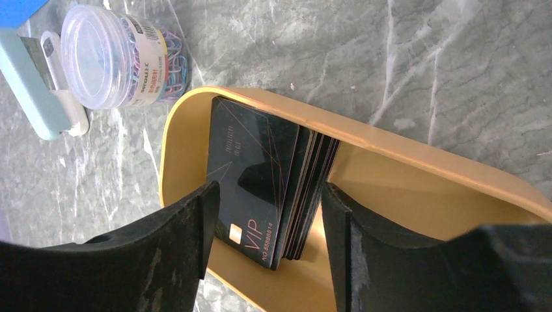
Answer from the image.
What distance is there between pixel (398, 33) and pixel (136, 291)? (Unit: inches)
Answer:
5.4
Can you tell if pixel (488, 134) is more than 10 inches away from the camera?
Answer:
no
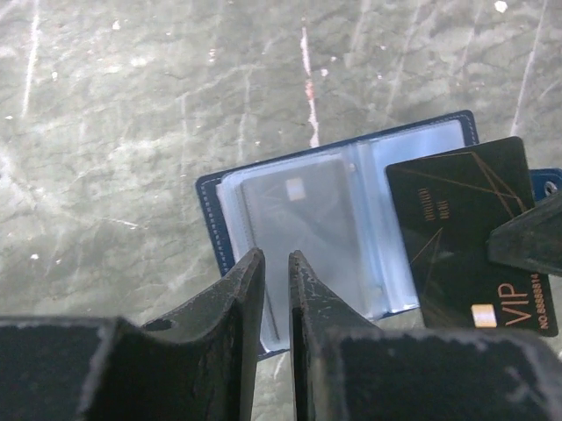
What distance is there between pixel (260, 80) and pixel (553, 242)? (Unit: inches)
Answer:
5.9
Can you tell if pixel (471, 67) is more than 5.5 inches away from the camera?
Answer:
yes
